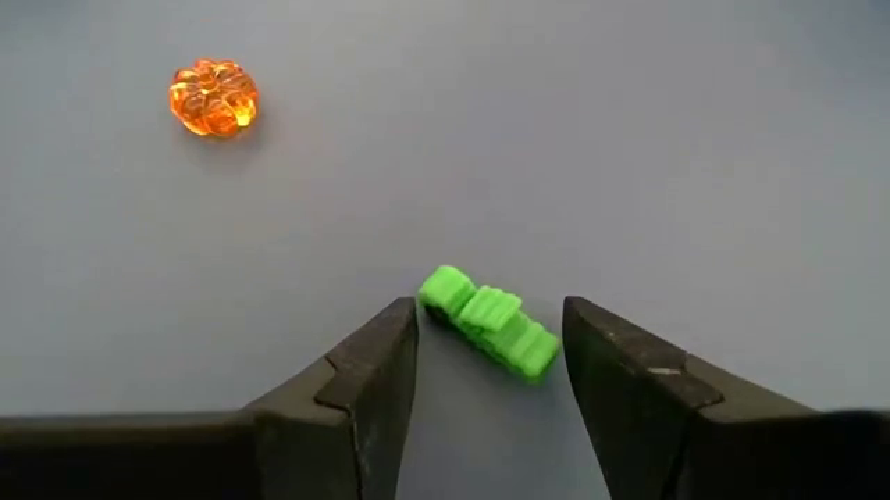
Which way would a fan aimed from the green trinket at the orange pumpkin push the air, left or right as seen by the camera?
1) left
2) right
1)
If a pointer landed on the orange pumpkin when it was meant for the green trinket, which direction would correct it, right or left?
1) left
2) right
2)
Which of the green trinket or the orange pumpkin would a wiper moving downward from the image's top border reach sooner?
1) the orange pumpkin
2) the green trinket
1)
When a scanner sweeps this picture from top to bottom, does it reach the green trinket later than the orange pumpkin?
1) yes
2) no
1)
